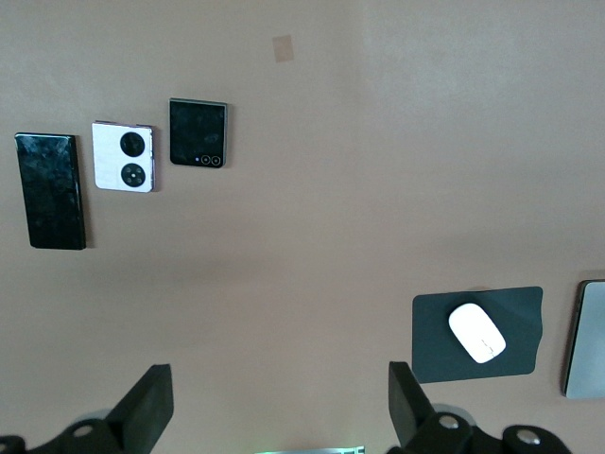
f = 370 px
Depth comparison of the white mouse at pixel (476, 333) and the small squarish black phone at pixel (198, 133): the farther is the white mouse.
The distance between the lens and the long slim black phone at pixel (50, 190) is 49.1 cm.
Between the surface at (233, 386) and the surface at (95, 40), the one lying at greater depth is the surface at (233, 386).
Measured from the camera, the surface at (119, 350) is 56.7 cm away.
